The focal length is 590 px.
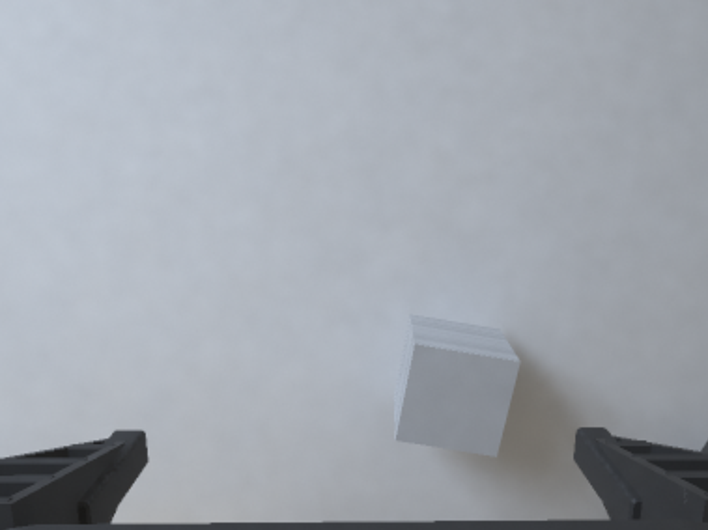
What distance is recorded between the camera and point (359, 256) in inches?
6.47

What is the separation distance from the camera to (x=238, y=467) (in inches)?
7.05

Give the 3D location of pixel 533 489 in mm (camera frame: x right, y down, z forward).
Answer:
(55, 69, 176)

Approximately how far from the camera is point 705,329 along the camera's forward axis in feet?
0.54

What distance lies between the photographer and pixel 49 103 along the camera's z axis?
0.527 feet

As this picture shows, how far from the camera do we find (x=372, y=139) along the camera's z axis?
0.16 m

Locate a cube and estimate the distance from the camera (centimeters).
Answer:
[454, 385], 14.3 centimeters

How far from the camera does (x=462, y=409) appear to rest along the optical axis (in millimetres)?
144

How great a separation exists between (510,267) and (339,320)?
50 mm

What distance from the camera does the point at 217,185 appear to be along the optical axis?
0.16 metres

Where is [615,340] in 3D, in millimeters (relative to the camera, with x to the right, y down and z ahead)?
(75, 22, 165)

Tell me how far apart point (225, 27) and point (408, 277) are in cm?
8.0

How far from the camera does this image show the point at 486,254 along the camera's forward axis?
0.533 feet
